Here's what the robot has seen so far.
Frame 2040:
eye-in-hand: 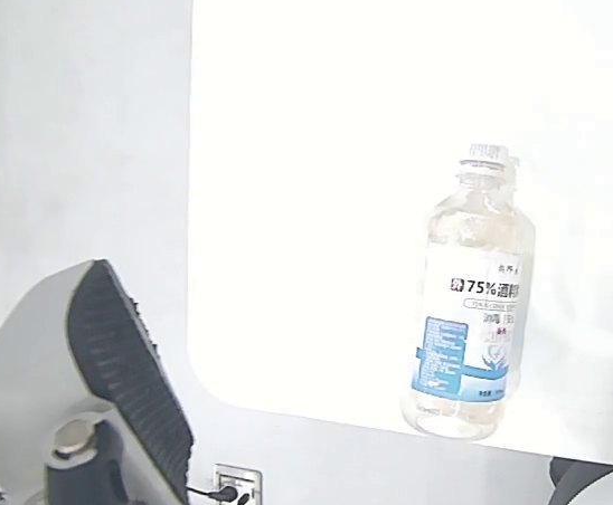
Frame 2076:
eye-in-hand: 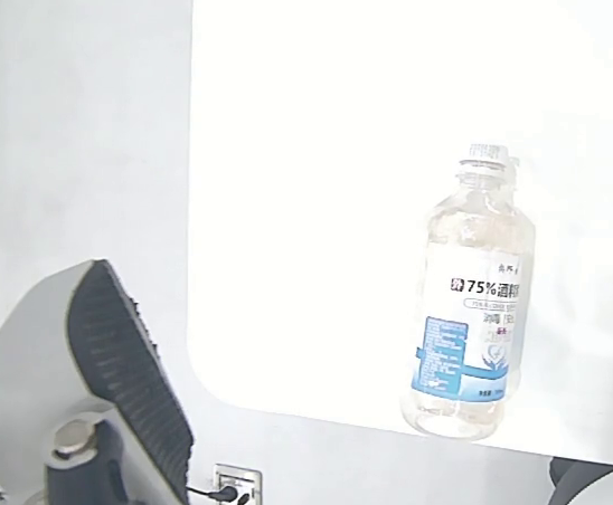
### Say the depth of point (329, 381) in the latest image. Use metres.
Point (329, 381) in the latest image sits 0.403 m from the camera.

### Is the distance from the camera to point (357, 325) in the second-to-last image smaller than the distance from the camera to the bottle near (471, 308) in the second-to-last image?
No.

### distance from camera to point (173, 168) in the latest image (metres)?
Point (173, 168) in the latest image is at a depth of 1.185 m.

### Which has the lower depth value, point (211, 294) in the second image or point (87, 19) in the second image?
The nearer to the camera, of point (211, 294) in the second image and point (87, 19) in the second image, is point (211, 294) in the second image.

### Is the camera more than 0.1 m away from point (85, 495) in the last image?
No.

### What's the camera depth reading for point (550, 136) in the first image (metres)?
From the lens, point (550, 136) in the first image is about 0.333 m away.

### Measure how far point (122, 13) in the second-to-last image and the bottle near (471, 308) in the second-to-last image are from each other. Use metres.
From point (122, 13) in the second-to-last image to the bottle near (471, 308) in the second-to-last image it is 1.183 m.

